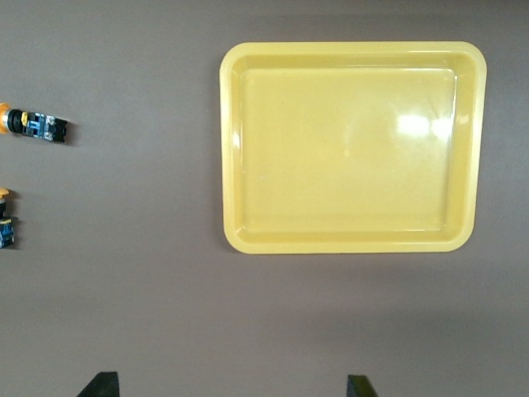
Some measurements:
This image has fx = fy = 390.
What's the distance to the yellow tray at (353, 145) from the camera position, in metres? 0.521 m
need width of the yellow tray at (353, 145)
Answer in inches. 13.2 in
